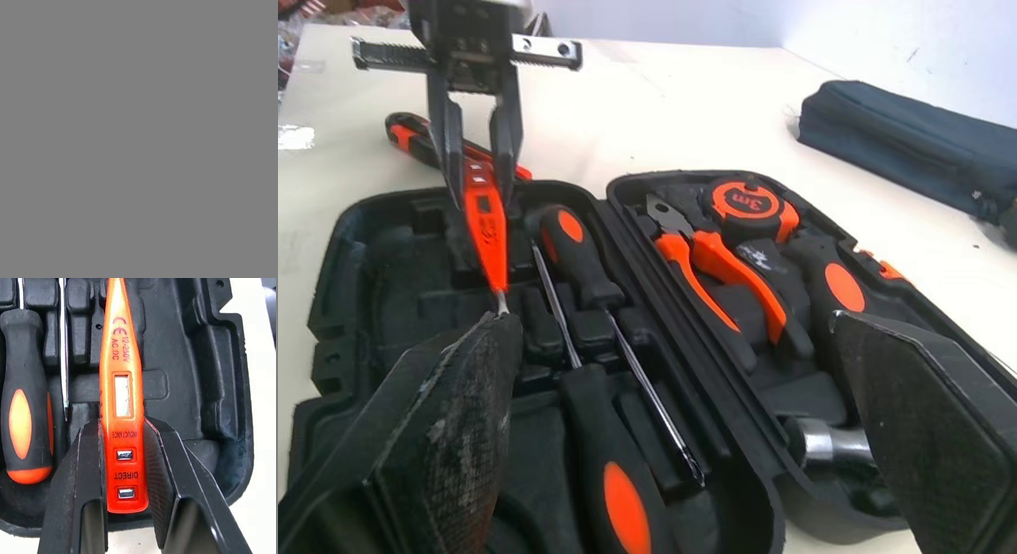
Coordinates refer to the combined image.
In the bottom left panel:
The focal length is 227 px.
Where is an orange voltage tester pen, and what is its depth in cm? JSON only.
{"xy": [120, 381], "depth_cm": 9.3}
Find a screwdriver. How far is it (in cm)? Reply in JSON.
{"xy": [26, 427], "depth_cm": 10.5}
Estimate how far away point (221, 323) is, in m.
0.118
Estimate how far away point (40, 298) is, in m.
0.117
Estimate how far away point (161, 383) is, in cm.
12.8
